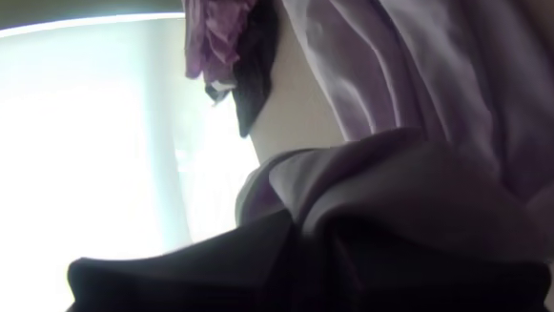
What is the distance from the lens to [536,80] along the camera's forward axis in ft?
0.426

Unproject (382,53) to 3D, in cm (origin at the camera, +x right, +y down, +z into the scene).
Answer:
(6.6, -6.4, 19.2)

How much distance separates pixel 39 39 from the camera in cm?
76.5

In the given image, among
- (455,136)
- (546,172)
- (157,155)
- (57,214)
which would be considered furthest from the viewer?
(157,155)

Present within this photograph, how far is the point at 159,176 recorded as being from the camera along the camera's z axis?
25.25 inches

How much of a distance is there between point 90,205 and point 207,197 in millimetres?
240

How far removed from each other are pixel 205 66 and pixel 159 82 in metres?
0.360

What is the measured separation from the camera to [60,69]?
729 millimetres

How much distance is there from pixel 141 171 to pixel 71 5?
0.748m

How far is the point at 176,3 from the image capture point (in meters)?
1.023

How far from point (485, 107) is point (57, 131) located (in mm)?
780

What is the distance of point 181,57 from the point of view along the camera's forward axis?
2.812 feet

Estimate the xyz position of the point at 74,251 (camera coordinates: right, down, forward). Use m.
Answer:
(-0.373, 0.180, 0.505)

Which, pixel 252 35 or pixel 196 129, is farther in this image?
pixel 196 129

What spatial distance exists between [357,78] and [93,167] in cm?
59.6

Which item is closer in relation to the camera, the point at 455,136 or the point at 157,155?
the point at 455,136

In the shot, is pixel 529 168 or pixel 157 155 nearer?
pixel 529 168

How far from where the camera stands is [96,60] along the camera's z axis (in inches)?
30.65

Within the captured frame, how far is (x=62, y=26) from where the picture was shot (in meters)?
0.820

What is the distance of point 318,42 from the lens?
9.78 inches

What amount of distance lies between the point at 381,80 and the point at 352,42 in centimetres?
4.0

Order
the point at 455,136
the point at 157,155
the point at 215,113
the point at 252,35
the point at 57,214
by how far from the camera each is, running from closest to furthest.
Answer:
the point at 455,136, the point at 252,35, the point at 57,214, the point at 157,155, the point at 215,113

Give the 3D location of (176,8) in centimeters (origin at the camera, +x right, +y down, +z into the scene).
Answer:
(-35.2, -49.4, 100.5)
